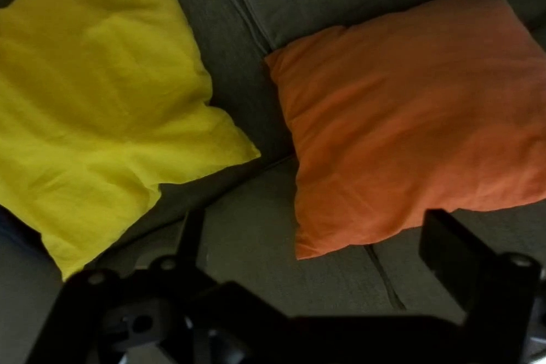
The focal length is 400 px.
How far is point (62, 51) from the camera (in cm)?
54.5
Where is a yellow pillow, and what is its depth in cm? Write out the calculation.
Pixel: (52, 90)
Endpoints: (11, 5), (127, 228)
Size in pixels = sqrt((127 - 11)^2 + (228 - 5)^2) = 251 px
True size: about 36.6 cm
Depth = focal length * true size / size in pixels = 400 * 36.6 / 251 = 58.3 cm
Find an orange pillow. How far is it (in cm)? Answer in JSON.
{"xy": [434, 125], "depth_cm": 52.9}
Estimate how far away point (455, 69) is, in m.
0.539
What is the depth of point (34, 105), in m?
0.538
